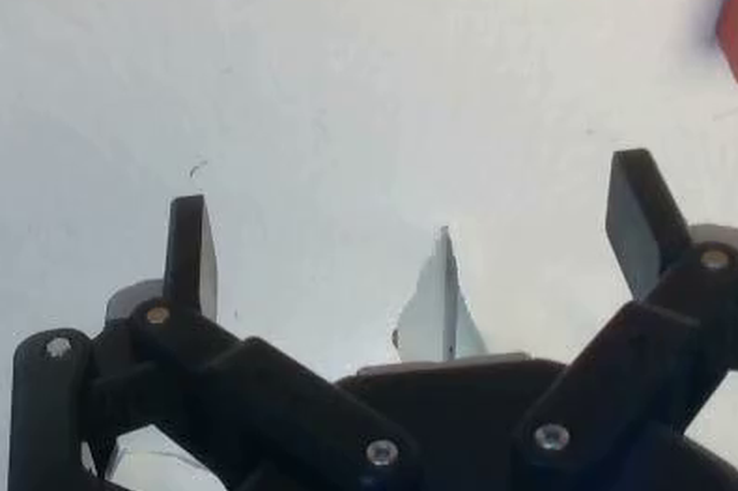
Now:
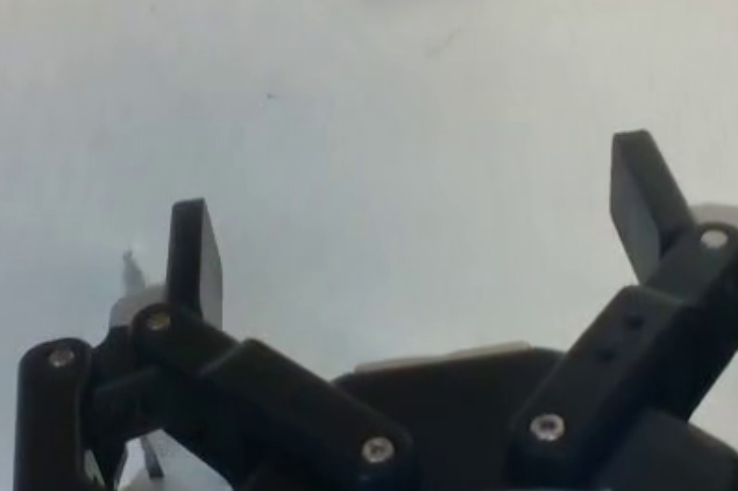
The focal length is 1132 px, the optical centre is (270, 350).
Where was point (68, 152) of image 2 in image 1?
[430, 150]
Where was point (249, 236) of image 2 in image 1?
[535, 224]
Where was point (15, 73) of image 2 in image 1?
[416, 93]
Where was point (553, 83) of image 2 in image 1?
out of view
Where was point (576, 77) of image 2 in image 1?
out of view
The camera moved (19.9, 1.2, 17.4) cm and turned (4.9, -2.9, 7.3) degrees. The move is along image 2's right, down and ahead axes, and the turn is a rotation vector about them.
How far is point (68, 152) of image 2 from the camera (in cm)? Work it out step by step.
In image 1: (430, 150)
Lens distortion: small
With the camera's turn undone = (430, 150) rotated by (-4.9, 2.9, -7.3) degrees = (466, 225)
Disparity in x = 466 - 68 = 398 px
Pixels from centre = 466 - 270 = 196 px
Depth = (focal length * move right - pixels from centre * move ahead) / disparity = (1132 * 19.9 - 196 * 17.4) / 398 = (22526.8 - 3410.4) / 398 = 19116.4 / 398 = 48.0 cm
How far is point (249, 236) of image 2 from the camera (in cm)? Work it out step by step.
In image 1: (535, 224)
Lens distortion: small
With the camera's turn undone = (535, 224) rotated by (-4.9, 2.9, -7.3) degrees = (582, 284)
Disparity in x = 582 - 249 = 333 px
Pixels from centre = 582 - 270 = 312 px
Depth = (focal length * move right - pixels from centre * move ahead) / disparity = (1132 * 19.9 - 312 * 17.4) / 333 = (22526.8 - 5428.8) / 333 = 17098 / 333 = 51.3 cm
